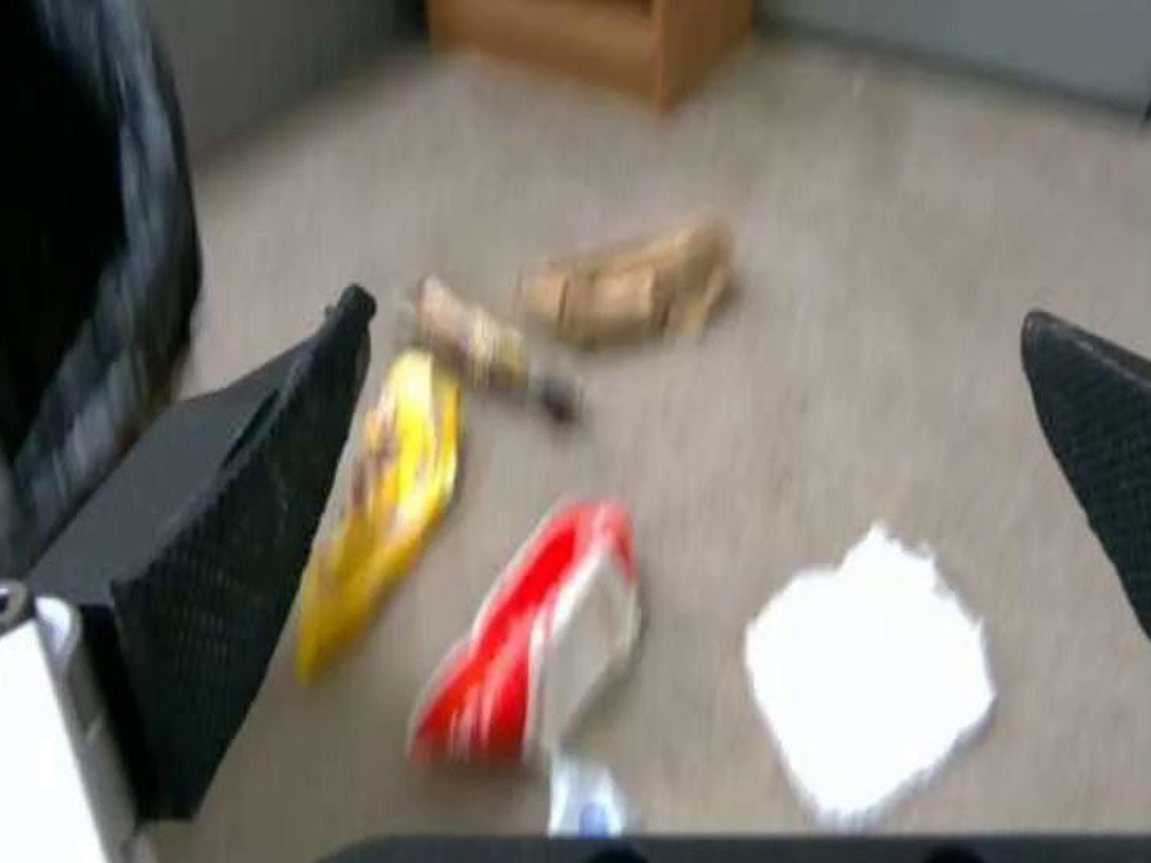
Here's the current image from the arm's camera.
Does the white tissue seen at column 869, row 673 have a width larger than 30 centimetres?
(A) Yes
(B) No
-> B
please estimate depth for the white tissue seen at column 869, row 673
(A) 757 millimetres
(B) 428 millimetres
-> B
